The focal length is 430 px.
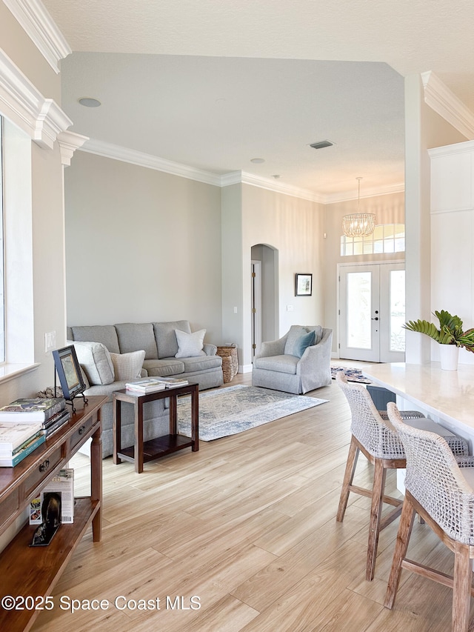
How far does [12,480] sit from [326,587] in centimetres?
149

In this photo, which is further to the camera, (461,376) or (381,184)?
(381,184)

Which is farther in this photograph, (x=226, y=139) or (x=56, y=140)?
(x=226, y=139)

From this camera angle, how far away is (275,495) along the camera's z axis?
296cm

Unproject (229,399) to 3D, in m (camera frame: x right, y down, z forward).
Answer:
(-0.10, 1.06, 5.53)

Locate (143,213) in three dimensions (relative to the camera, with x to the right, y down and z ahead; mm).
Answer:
(-1368, -1503, 6348)

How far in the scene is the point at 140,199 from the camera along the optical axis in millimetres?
6309

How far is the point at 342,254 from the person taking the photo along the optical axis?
28.8 feet

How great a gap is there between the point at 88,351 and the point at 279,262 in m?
4.87

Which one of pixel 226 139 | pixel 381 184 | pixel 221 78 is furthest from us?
pixel 381 184

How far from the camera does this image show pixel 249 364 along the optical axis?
7.56 meters

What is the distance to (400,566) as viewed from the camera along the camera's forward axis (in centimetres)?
180

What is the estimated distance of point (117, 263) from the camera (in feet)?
19.7

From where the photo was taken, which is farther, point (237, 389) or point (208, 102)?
point (237, 389)

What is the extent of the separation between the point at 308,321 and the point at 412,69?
19.7 feet

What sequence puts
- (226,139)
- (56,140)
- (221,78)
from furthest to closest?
1. (226,139)
2. (221,78)
3. (56,140)

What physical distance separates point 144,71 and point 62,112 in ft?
5.29

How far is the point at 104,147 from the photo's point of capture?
5766 millimetres

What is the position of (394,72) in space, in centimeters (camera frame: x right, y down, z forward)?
(139, -216, 385)

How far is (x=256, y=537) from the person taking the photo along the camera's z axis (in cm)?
245

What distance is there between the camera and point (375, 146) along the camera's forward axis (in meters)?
5.89

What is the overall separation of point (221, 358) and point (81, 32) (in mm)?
4725

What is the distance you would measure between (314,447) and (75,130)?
449cm
